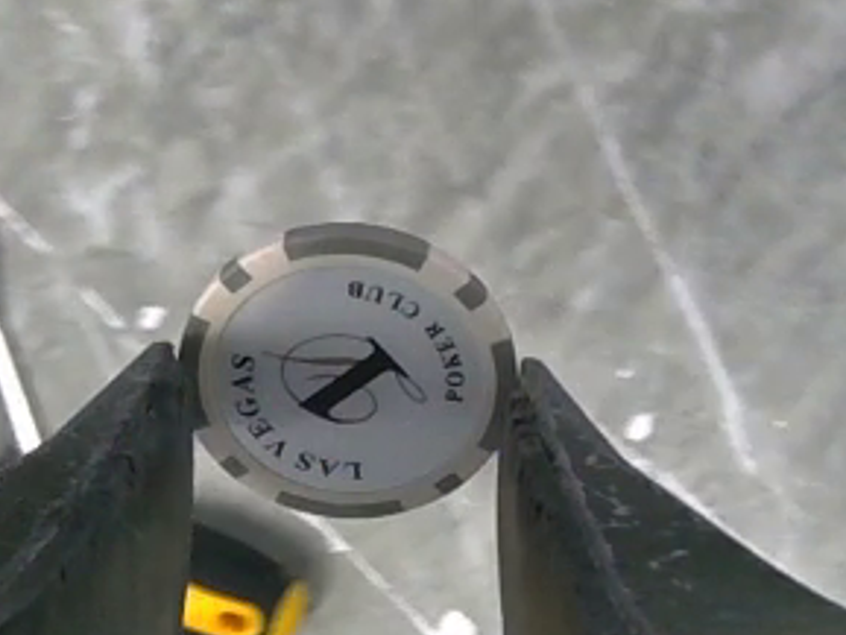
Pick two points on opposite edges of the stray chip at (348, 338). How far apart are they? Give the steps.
Physical size ≈ 3.6 cm
Endpoints: (348, 223), (348, 516)
Apparent size = 516 - 223 = 293 px
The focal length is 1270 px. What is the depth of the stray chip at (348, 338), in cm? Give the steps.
Depth = focal length * physical size / apparent size = 1270 * 3.6 / 293 = 15.6 cm
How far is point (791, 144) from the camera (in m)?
0.339
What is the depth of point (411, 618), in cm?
36.2
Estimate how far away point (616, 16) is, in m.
0.344
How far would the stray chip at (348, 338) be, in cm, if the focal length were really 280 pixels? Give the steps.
Depth = focal length * physical size / apparent size = 280 * 3.6 / 293 = 3.4 cm
